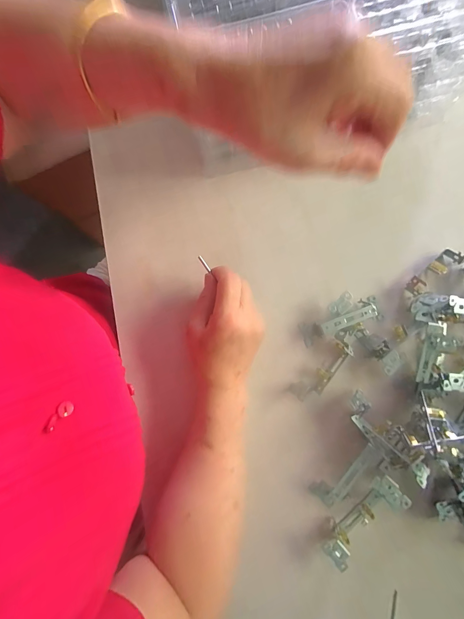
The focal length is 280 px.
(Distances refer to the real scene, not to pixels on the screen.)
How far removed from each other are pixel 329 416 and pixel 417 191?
1.051 ft

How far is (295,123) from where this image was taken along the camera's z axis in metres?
0.158

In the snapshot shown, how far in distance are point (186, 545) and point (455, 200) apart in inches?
20.35

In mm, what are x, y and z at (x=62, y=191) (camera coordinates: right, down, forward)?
(-558, -389, 900)

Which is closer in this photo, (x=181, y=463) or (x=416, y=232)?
(x=181, y=463)

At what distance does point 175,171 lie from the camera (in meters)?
0.390

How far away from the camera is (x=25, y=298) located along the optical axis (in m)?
0.221

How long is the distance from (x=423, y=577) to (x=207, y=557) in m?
0.244

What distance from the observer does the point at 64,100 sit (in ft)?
0.684

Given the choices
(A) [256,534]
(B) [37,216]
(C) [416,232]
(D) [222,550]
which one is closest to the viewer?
(D) [222,550]

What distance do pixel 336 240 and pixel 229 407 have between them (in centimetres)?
25.3

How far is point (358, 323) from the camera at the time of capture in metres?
0.344

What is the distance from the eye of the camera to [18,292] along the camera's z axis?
217 mm

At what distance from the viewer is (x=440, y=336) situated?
30.6 centimetres

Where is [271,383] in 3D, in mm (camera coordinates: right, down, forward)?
(49, 92, 348)

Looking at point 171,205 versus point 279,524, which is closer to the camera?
point 279,524

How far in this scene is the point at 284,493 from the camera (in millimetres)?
335

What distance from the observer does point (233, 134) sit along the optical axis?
0.578ft

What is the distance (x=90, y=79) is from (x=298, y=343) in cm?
32.1

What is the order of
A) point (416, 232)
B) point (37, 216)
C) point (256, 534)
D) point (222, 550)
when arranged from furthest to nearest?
point (37, 216)
point (416, 232)
point (256, 534)
point (222, 550)

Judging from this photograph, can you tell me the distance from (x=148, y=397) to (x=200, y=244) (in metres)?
0.216

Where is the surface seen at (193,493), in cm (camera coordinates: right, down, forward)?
(-3.9, 18.7, 28.8)

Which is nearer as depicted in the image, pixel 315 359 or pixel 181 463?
pixel 181 463
